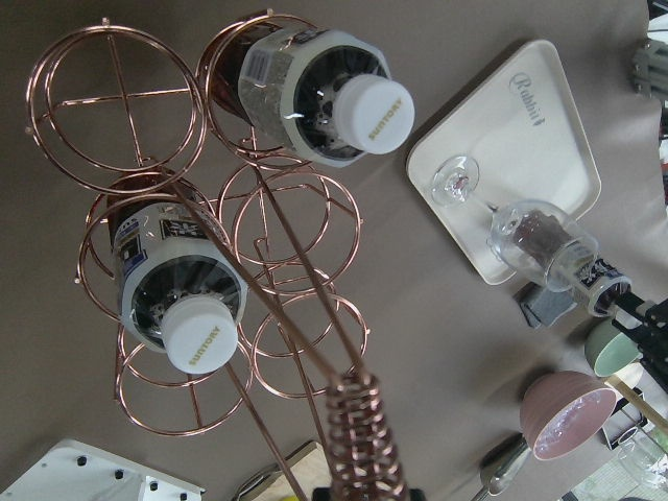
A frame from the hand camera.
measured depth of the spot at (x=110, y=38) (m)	0.39
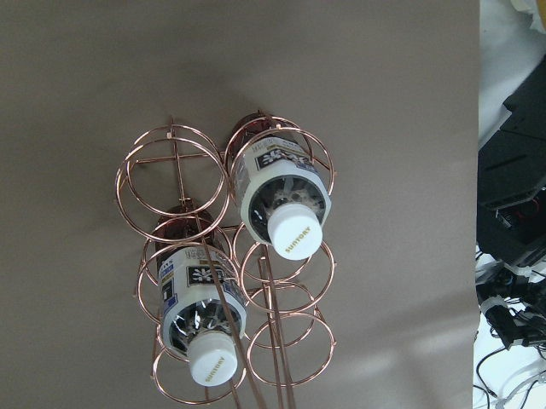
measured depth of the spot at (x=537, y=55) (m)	0.56
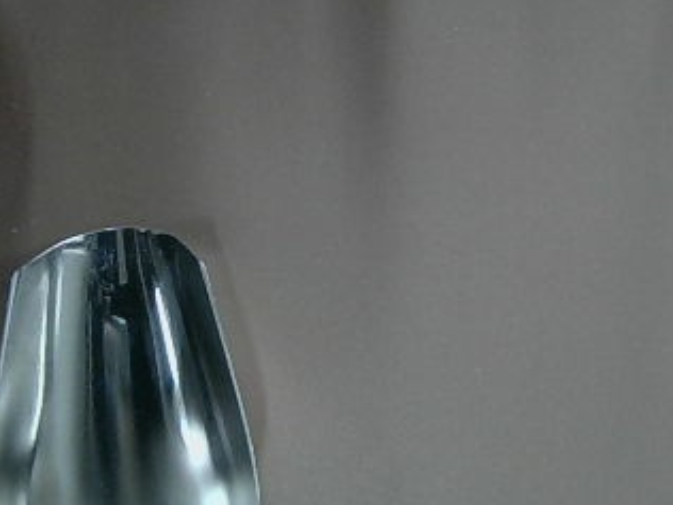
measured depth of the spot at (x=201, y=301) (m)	0.36
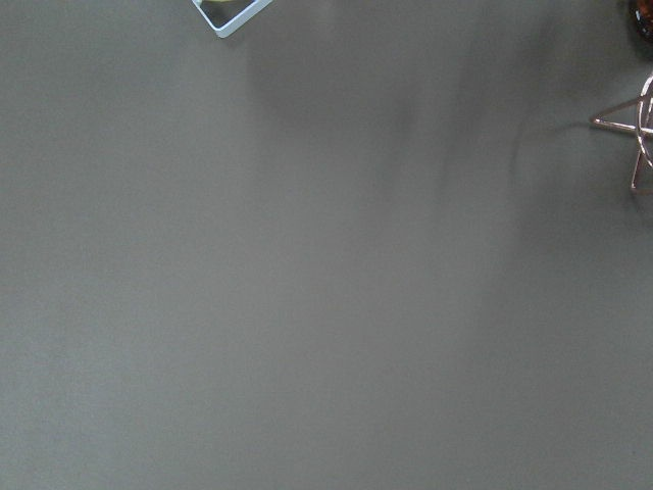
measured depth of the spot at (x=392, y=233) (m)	0.34
